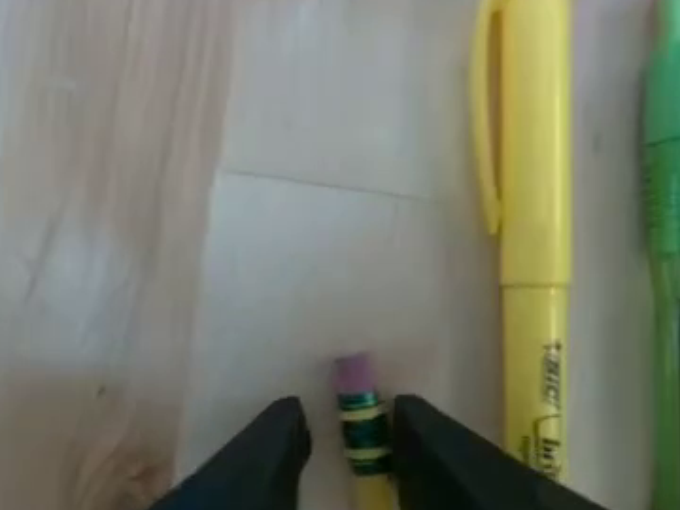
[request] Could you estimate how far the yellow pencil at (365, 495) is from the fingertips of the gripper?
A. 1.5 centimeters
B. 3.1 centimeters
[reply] A.
